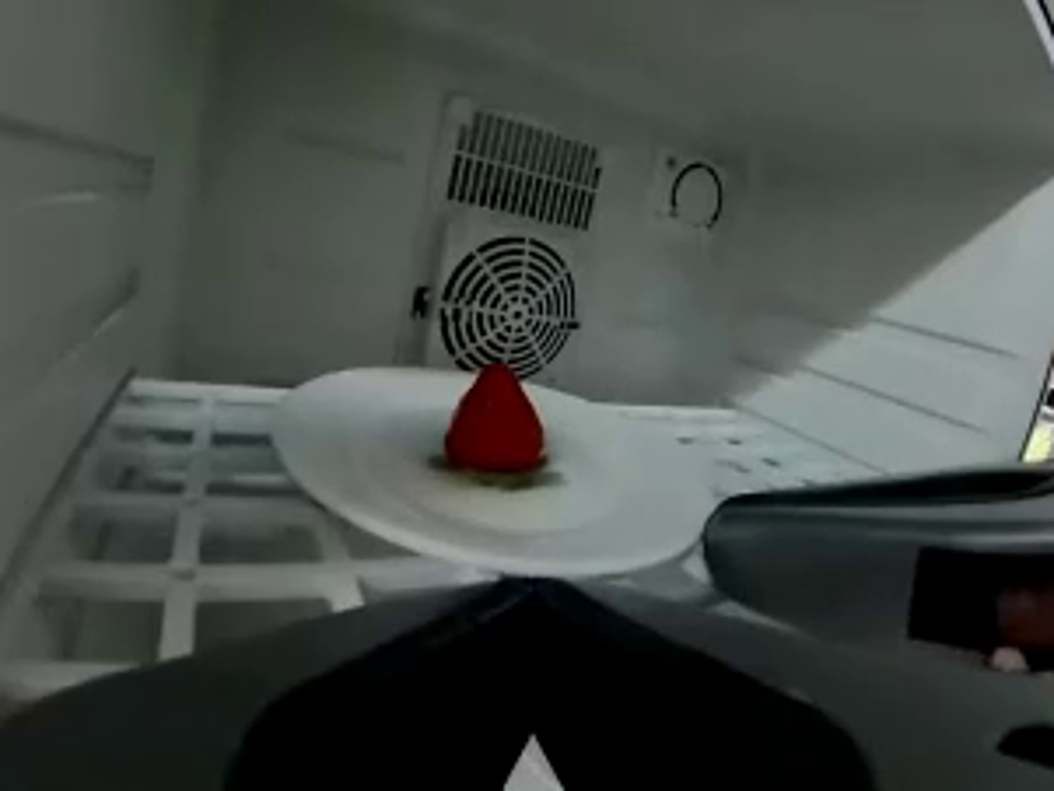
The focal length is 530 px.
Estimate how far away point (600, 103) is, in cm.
27.6
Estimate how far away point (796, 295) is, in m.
0.313
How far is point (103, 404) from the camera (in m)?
0.144
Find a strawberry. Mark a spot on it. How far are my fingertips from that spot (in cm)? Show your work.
Where the fingertips would meet: at (566, 572), depth ≈ 11.0 cm
Strawberry: at (498, 432), depth ≈ 16.9 cm
Forward = object depth - fingertip depth = 16.9 - 11.0 = 5.9 cm
Right of the fingertips ≈ -1.8 cm
Down from the fingertips ≈ -2.0 cm
Total distance = √(forward² + right² + down²) = √(5.9² + (-1.8)² + (-2.0)²) = 6.5 cm
